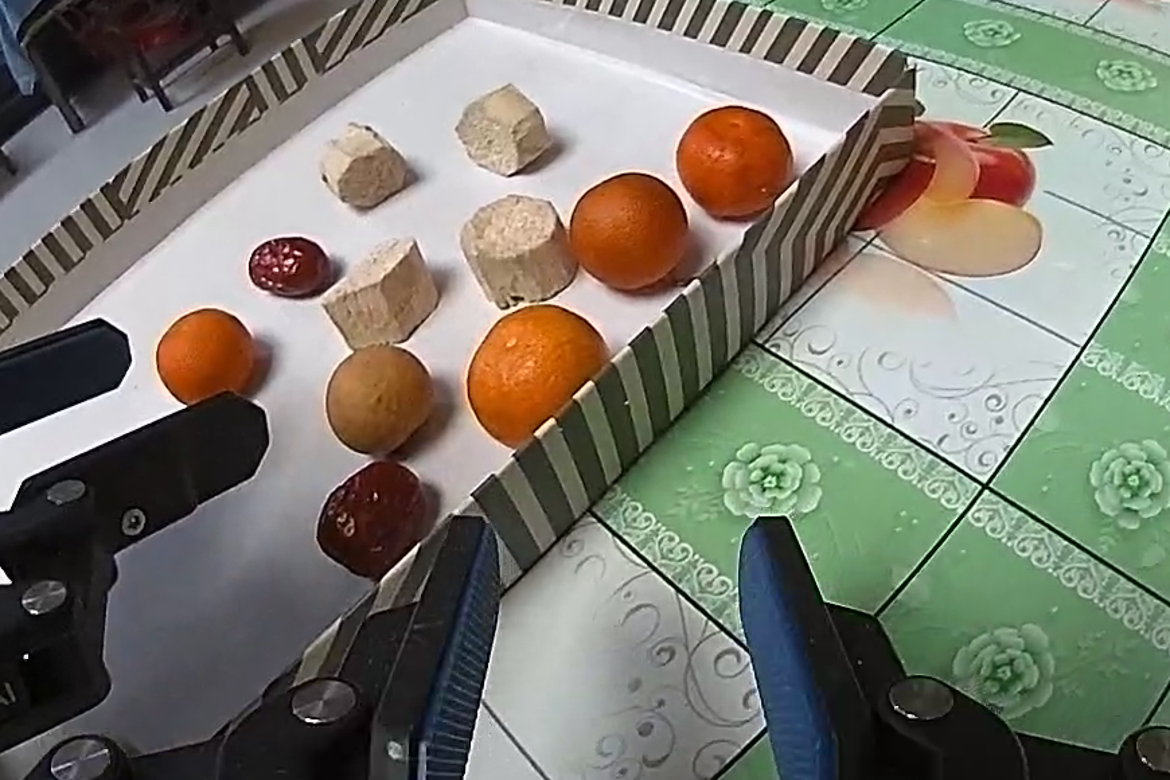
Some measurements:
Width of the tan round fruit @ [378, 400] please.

Maybe 2.7 cm.

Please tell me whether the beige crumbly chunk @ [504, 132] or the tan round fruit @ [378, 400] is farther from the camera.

Looks like the beige crumbly chunk.

